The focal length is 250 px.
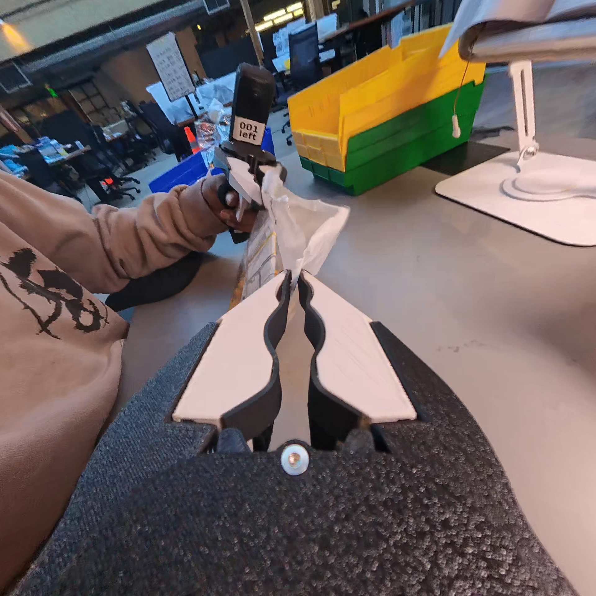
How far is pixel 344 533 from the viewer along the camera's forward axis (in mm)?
42

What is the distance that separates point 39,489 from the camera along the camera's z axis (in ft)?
0.696

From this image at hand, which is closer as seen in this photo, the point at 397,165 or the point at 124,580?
the point at 124,580

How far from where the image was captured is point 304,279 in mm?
125

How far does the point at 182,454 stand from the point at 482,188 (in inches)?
18.33

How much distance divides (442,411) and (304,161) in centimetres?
60.4

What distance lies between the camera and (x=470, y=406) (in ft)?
0.606

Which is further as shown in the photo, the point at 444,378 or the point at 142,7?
the point at 142,7

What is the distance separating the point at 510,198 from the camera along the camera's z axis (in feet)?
1.080

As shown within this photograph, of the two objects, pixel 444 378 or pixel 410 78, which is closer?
pixel 444 378

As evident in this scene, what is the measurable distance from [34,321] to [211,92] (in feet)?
9.847

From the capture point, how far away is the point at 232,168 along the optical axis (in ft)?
0.919

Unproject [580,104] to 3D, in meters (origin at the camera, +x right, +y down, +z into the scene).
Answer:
(2.204, -1.510, 1.948)

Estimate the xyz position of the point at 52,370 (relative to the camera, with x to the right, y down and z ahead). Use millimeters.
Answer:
(-267, 79, 272)

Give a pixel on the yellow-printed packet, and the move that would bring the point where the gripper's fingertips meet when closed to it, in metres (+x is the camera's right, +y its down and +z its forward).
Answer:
[261, 267], offset (-0.028, -0.009, 0.039)

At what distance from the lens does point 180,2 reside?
4.882 meters

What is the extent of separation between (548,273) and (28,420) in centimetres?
50.6

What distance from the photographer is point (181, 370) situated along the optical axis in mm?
76

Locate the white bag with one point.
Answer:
[306,232]
